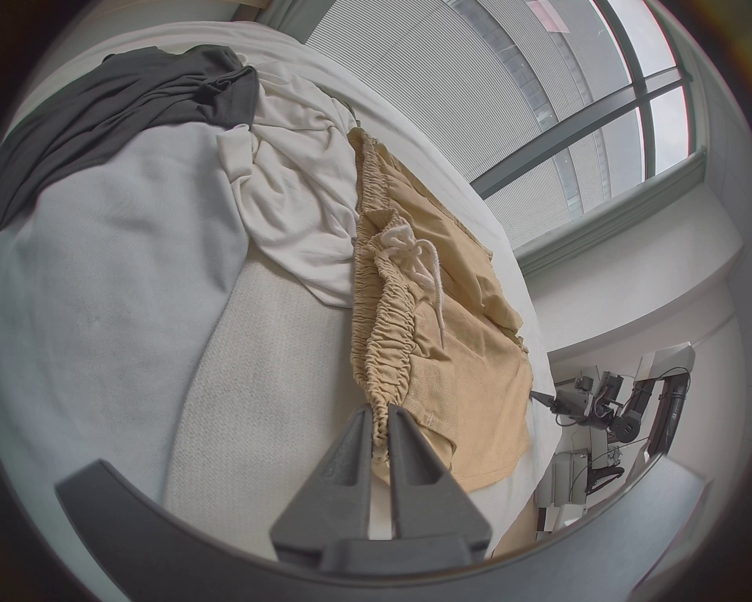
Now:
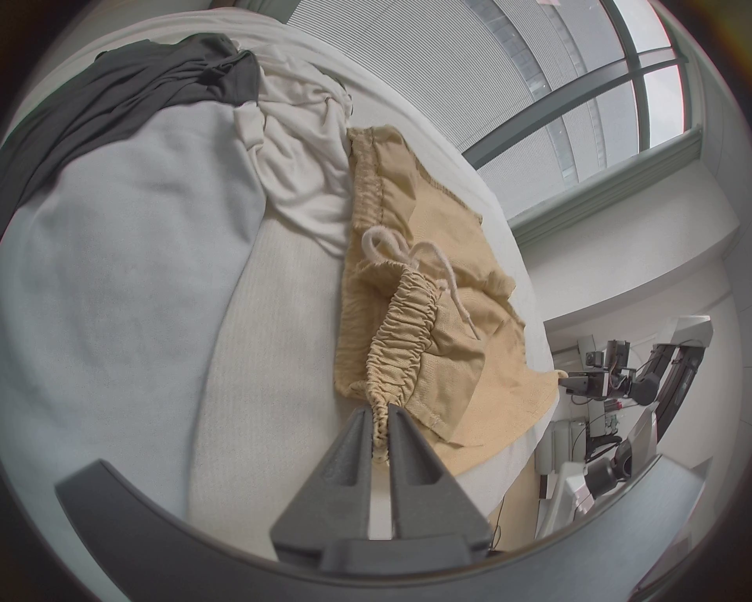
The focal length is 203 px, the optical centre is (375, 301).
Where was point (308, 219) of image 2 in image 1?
[299, 262]
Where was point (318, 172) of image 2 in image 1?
[314, 207]
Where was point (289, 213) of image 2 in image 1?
[276, 255]
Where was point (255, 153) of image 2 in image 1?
[239, 186]
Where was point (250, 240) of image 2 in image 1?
[226, 289]
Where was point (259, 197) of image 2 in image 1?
[240, 239]
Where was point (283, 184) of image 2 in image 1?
[271, 222]
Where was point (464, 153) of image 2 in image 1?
[472, 182]
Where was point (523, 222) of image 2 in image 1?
[528, 252]
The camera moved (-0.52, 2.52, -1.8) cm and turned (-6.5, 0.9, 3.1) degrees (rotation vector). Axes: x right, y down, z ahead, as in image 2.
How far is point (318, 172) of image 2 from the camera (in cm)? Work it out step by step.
Same point in image 1: (314, 207)
Lens distortion: too large to triangulate
Estimated depth ≈ 15.1 cm
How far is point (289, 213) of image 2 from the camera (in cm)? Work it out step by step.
Same point in image 1: (276, 255)
Lens distortion: too large to triangulate
Estimated depth ≈ 13.5 cm
